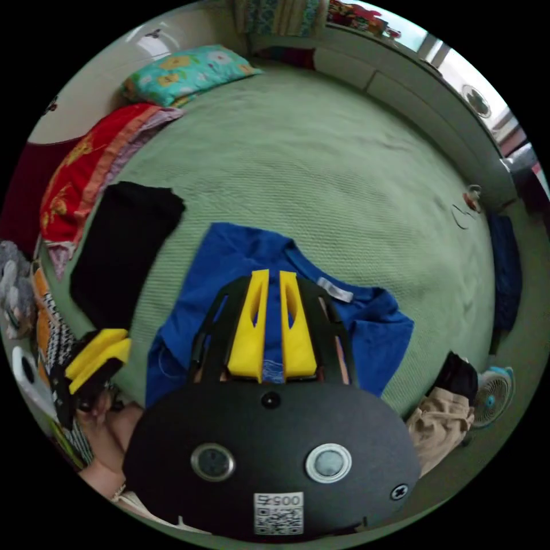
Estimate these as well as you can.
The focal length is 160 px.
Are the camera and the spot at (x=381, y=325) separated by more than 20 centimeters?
Yes.
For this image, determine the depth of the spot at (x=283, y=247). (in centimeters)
26.4 centimeters.
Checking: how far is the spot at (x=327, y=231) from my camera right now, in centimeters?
29.5 centimeters.
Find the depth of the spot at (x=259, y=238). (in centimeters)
25.8 centimeters.
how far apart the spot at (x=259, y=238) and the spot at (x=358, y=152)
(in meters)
0.417 meters.
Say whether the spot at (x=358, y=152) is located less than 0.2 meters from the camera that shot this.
No.
